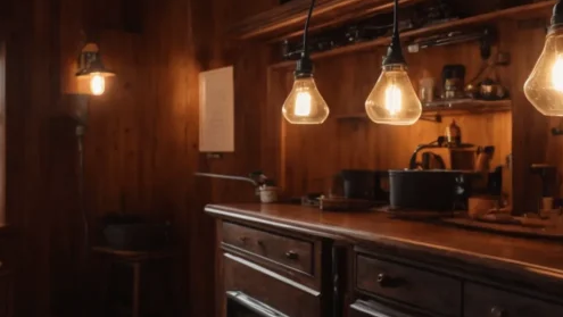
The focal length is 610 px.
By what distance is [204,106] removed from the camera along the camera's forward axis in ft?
13.1

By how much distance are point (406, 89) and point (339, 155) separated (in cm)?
151

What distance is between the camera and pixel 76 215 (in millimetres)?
4317

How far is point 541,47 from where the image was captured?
8.36 ft

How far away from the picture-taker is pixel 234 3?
386cm

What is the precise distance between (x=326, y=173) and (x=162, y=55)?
5.69 feet

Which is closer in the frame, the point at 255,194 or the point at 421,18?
the point at 421,18

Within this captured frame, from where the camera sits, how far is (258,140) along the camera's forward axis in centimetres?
381

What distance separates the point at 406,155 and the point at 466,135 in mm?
365

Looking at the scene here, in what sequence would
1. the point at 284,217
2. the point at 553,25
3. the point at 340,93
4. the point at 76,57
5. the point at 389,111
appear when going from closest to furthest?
the point at 553,25 → the point at 389,111 → the point at 284,217 → the point at 340,93 → the point at 76,57

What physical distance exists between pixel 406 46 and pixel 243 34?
1082mm

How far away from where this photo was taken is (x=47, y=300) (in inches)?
163

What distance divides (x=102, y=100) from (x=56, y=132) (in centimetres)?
44

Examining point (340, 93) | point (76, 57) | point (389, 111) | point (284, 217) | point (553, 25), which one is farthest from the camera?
point (76, 57)

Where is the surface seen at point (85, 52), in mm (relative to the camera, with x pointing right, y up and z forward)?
(-1359, 734, 4117)

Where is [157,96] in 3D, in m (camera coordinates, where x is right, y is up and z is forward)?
(-0.96, 0.49, 4.65)

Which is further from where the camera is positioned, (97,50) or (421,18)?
(97,50)

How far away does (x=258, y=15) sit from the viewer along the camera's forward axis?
3.46 m

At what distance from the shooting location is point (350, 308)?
2214 millimetres

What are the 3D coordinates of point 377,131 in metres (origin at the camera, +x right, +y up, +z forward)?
(0.53, 0.16, 3.39)

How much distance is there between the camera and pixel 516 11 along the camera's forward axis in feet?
8.05

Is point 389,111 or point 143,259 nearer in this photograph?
point 389,111

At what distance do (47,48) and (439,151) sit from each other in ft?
8.95
